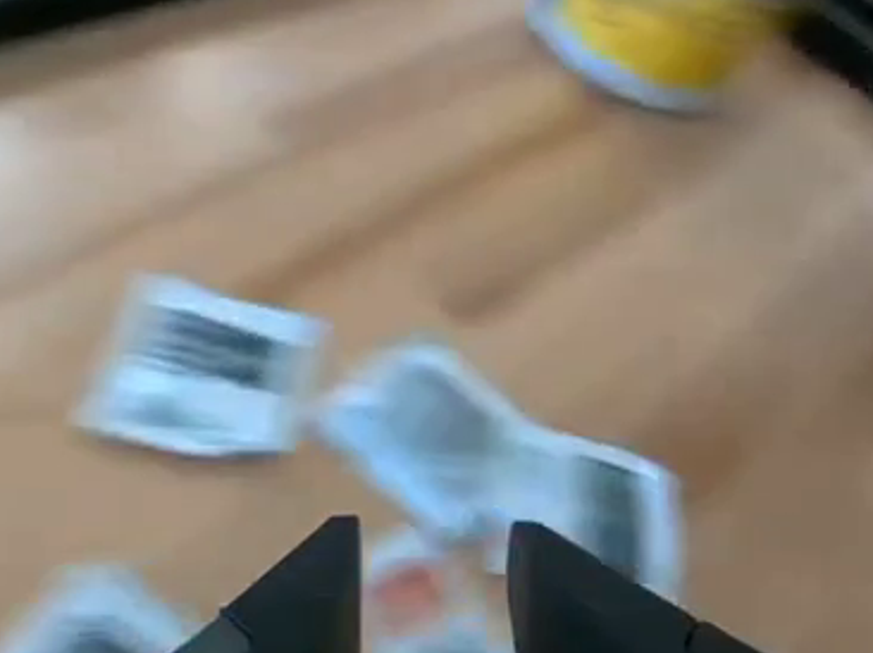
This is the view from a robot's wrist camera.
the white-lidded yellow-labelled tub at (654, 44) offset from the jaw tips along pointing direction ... 272 mm
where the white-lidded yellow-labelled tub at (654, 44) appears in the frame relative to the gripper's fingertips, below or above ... above
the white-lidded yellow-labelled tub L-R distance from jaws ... 108 mm to the right
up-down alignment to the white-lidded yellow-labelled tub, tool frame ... 99 mm up
